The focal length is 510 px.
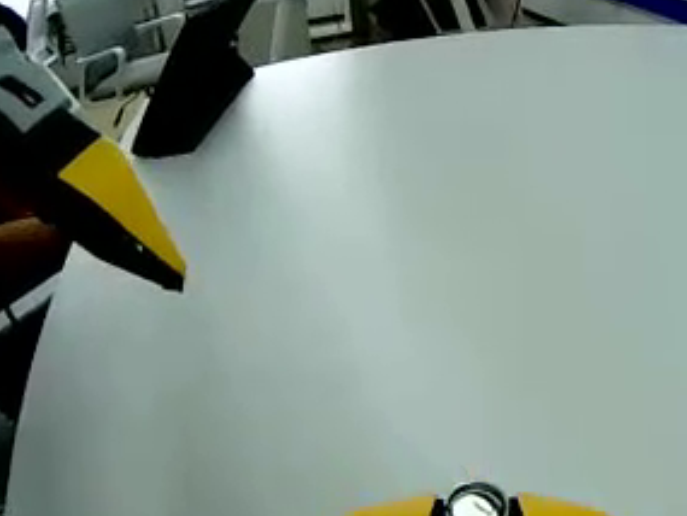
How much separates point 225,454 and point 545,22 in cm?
432.5

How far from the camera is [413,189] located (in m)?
0.338

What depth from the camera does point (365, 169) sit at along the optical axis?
37.1 centimetres

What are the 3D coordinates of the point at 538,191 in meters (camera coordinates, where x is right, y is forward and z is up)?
(0.127, 0.314, 0.044)

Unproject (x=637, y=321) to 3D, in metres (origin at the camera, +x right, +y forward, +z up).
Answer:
(0.139, 0.212, -0.032)

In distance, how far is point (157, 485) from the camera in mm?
192

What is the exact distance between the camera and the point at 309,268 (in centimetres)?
28.8

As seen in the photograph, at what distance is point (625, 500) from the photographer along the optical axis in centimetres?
14.8

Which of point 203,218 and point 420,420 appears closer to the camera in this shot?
point 420,420

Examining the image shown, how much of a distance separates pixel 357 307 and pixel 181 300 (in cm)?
10.7

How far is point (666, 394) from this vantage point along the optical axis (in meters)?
0.177

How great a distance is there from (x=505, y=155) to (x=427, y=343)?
191 mm

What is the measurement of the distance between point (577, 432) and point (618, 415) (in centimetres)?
2.0

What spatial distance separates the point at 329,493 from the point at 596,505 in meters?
0.099

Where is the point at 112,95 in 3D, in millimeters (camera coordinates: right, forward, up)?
(-1138, 2155, 739)

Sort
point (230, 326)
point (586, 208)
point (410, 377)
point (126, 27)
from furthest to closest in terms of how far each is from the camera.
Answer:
point (126, 27), point (586, 208), point (230, 326), point (410, 377)

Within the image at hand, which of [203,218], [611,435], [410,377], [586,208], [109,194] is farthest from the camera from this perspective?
[203,218]

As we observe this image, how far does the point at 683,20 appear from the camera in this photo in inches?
84.21

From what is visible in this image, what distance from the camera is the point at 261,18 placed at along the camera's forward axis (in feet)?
8.143

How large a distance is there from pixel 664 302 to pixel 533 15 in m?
4.374

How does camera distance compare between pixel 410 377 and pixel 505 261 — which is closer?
pixel 410 377

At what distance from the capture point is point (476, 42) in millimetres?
619
